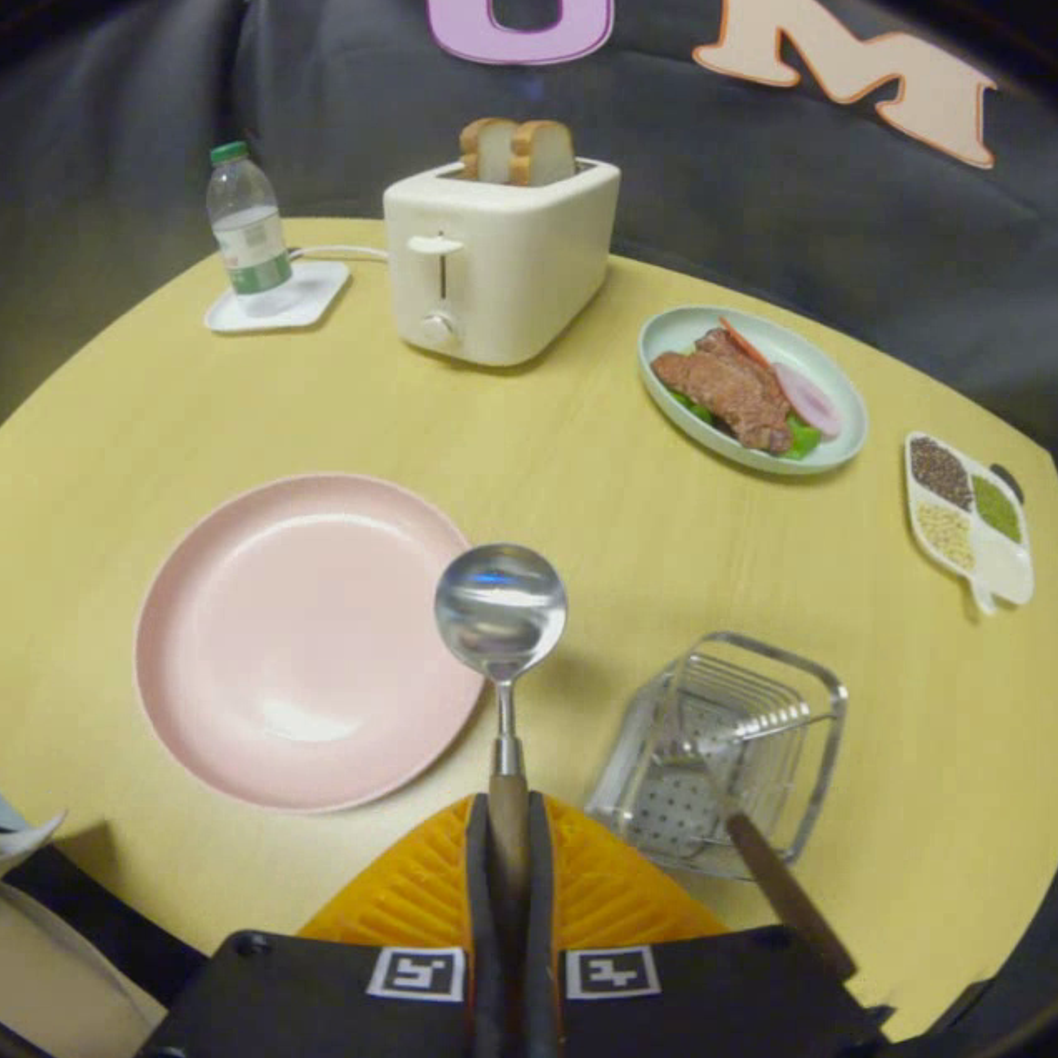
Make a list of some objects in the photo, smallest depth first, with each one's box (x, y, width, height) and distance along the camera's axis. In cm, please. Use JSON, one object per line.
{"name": "pink plate", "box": [135, 474, 347, 338], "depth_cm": 29.0}
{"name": "white toaster", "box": [383, 158, 236, 208], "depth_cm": 31.0}
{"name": "white divided tray", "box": [905, 431, 128, 183], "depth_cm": 33.8}
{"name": "cooked meat", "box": [652, 348, 140, 106], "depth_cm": 35.6}
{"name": "light green plate", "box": [639, 306, 229, 168], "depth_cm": 42.1}

